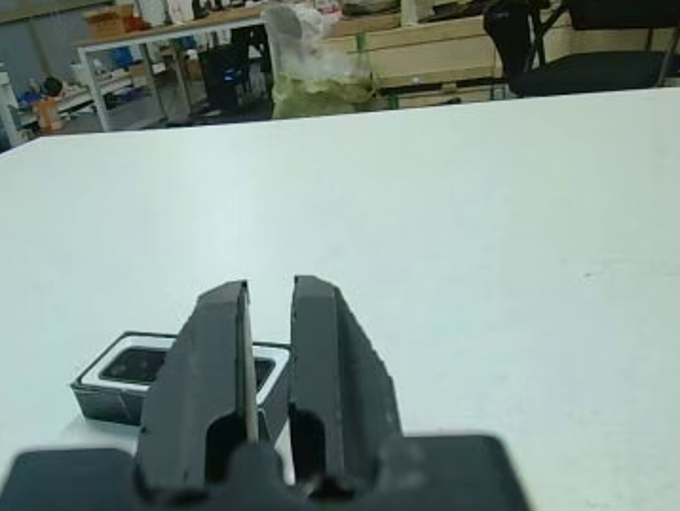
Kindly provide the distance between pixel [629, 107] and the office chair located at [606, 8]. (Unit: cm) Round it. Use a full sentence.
As the crow flies, pixel [629, 107] to the office chair located at [606, 8] is 183 cm.
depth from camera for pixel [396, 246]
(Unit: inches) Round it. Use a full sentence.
Pixel [396, 246] is at a depth of 16 in.
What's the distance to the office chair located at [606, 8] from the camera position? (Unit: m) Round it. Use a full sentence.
The office chair located at [606, 8] appears at a camera distance of 2.17 m.
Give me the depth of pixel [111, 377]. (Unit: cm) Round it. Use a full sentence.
Pixel [111, 377] sits 26 cm from the camera.
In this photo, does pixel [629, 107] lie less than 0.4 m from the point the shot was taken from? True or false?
False
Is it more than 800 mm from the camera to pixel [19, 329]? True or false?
False
